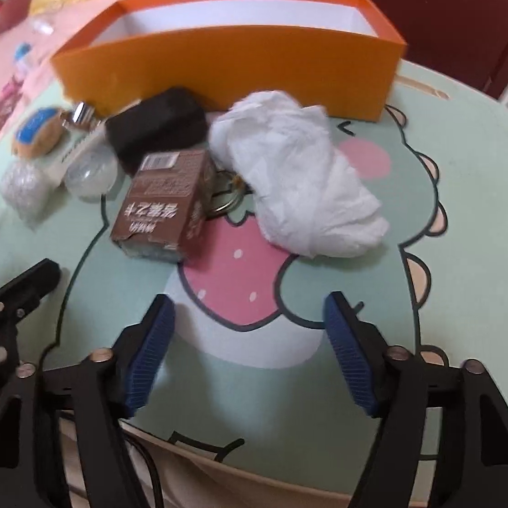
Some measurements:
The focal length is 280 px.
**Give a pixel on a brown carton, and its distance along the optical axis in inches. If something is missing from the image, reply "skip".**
(x=167, y=203), 4.9 in

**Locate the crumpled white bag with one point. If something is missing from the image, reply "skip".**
(x=303, y=180)

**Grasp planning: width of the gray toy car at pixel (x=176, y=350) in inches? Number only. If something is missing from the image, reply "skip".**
skip

